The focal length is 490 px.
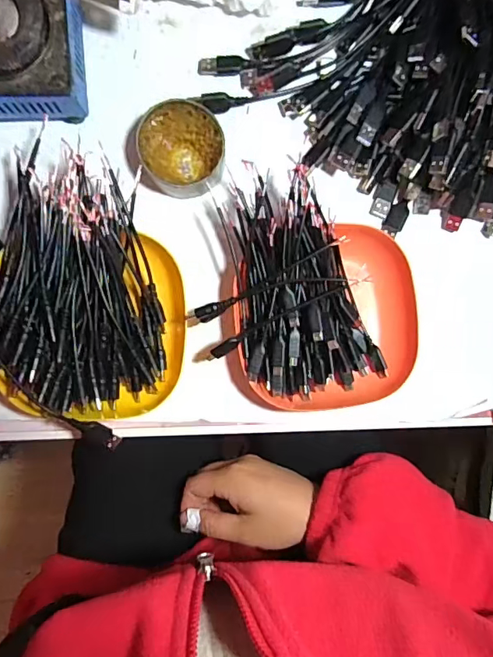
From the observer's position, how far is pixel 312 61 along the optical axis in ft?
1.341

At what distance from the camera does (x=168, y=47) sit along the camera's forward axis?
1.366ft

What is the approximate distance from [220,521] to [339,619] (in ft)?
0.477

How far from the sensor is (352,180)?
1.330 feet

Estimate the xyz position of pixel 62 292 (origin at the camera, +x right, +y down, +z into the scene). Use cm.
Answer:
(-12.9, -2.4, 36.9)

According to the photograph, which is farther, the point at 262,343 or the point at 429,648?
the point at 262,343

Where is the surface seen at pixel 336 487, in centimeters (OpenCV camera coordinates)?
(7.0, 12.4, 36.3)

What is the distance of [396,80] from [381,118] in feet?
0.105

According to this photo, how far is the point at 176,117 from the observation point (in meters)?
0.392

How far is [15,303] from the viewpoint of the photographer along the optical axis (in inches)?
14.42

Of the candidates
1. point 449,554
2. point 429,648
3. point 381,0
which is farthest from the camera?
point 381,0

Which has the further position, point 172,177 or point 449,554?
point 172,177

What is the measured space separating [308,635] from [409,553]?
11.8 centimetres

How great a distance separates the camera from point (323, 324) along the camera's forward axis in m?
0.365

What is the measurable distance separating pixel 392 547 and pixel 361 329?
0.548 ft

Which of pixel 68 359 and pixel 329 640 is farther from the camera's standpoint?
pixel 68 359

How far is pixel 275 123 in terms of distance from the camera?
1.352ft

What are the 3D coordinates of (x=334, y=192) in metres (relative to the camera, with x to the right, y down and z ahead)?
(0.074, -0.109, 0.408)

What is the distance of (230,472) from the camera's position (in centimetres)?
39.1

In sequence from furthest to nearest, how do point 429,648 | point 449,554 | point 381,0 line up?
point 381,0 → point 449,554 → point 429,648

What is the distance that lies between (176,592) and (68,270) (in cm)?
23.2

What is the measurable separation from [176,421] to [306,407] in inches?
4.14

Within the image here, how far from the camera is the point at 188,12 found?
0.415 metres
